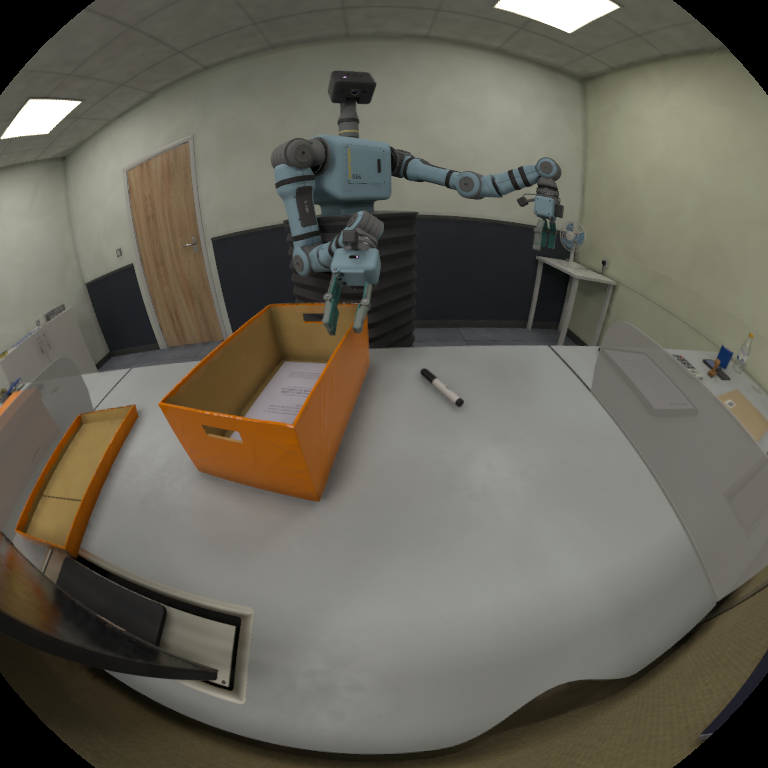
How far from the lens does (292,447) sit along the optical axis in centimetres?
32.6

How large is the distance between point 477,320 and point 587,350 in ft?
6.262

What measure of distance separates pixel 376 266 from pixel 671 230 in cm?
213.8

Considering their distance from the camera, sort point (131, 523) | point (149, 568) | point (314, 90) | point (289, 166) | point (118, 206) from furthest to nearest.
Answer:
1. point (118, 206)
2. point (314, 90)
3. point (289, 166)
4. point (131, 523)
5. point (149, 568)

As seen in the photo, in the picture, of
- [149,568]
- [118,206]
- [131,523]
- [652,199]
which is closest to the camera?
[149,568]

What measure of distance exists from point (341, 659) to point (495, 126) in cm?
288.2

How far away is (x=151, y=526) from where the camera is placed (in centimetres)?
32.5

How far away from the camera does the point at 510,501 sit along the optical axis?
0.382 m

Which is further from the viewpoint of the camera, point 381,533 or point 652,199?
point 652,199

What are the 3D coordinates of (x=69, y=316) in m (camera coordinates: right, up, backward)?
(-3.025, 0.649, -1.533)

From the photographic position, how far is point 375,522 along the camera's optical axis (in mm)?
369

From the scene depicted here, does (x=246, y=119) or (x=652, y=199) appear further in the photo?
(x=246, y=119)

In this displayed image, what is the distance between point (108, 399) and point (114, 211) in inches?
108.15

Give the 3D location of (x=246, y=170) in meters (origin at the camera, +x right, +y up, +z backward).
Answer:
(-1.104, 1.715, -1.697)

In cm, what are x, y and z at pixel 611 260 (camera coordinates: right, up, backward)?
(187.7, 101.9, -171.7)

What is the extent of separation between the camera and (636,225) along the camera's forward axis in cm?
133.4

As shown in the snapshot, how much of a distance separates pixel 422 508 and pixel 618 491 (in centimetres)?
35.1

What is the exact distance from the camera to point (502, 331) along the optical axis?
8.446 ft

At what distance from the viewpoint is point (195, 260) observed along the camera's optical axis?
2.091m

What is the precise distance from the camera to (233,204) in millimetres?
1852

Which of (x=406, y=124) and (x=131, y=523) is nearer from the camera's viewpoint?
(x=131, y=523)

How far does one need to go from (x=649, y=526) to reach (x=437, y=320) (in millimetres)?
2429

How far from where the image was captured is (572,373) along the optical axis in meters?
0.655
